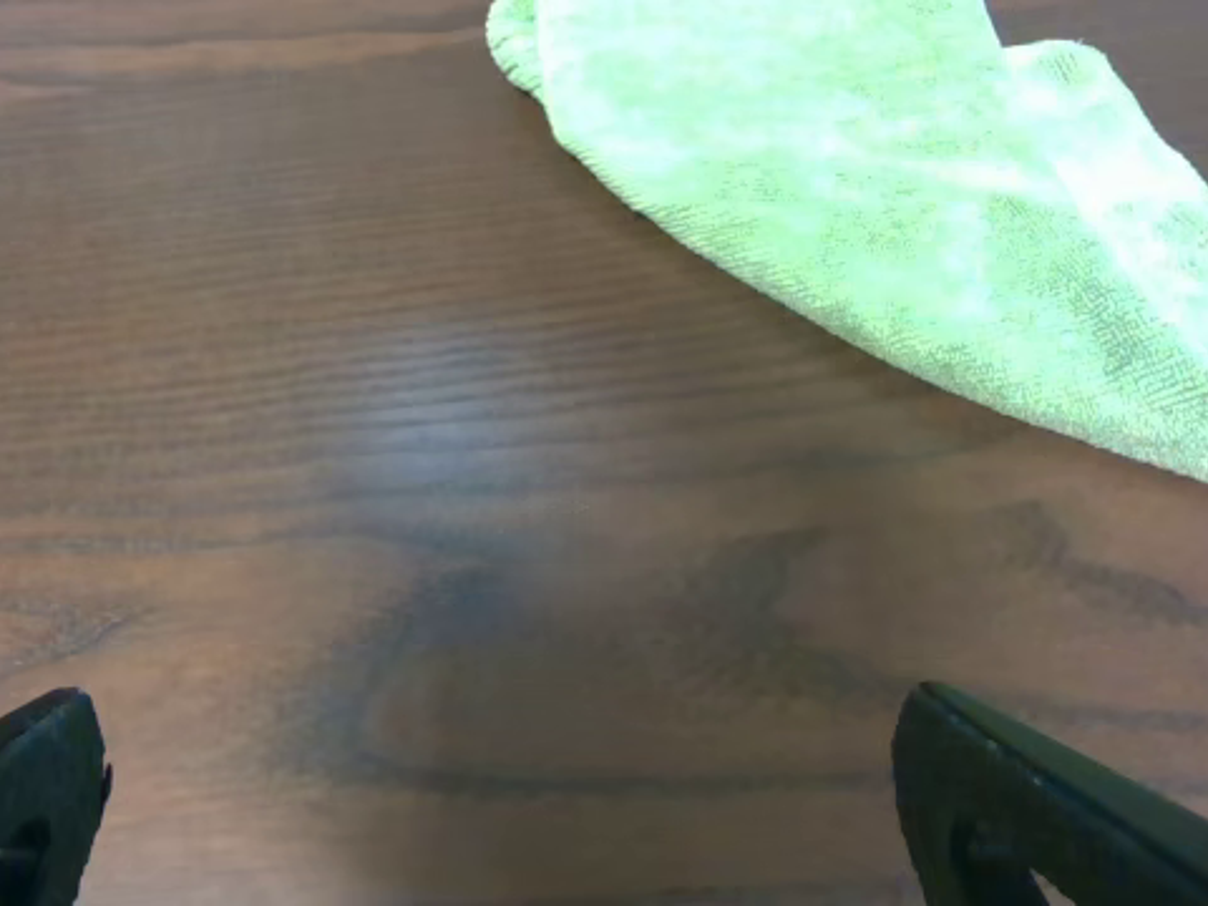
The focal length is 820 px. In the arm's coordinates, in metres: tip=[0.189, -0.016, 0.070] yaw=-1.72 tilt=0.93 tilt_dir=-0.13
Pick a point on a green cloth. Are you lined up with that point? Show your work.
Green cloth: at (927, 177)
Spot straight below the gripper: (493, 814)
Gap right in the picture ≈ 0.117 m
Gap up in the picture ≈ 0.158 m
Picture right, in the arm's axes = (cos(yaw), sin(yaw)) = (cos(-1.72), sin(-1.72)) = (-0.149, -0.989)
Picture up, in the arm's axes = (-sin(yaw), cos(yaw)) = (0.989, -0.149)
Move = gap right × picture right + gap up × picture up = 0.117 × (-0.149, -0.989) + 0.158 × (0.989, -0.149) = (0.139, -0.139) m
Goal = tip + move = (0.189, -0.016) + (0.139, -0.139) = (0.328, -0.155) m
Length of the move = √(0.139² + (-0.139)²) = 0.197 m
Lined up (within 0.02 m)? 0.197 ≥ 0.02, so no
